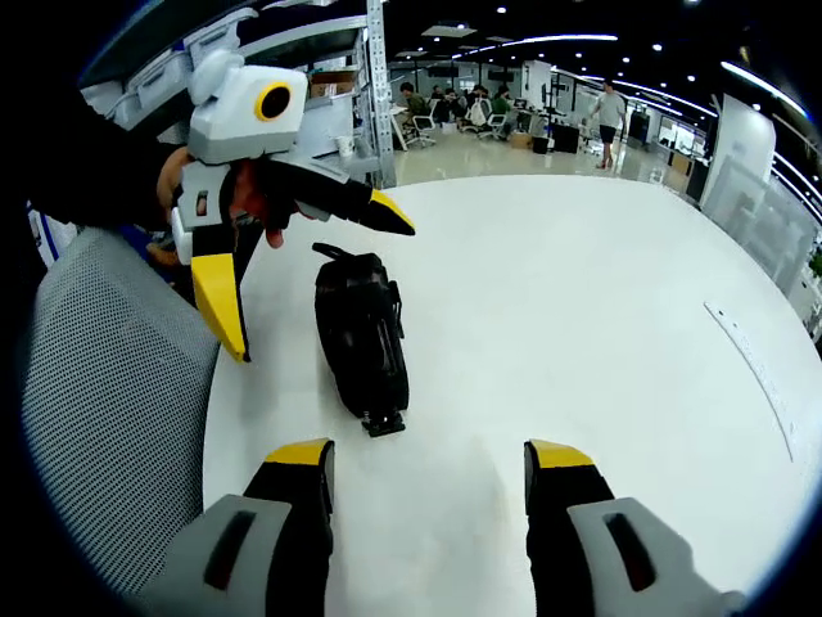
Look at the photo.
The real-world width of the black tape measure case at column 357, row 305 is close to 4.8 cm.
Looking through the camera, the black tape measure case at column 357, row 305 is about 14.7 cm away.
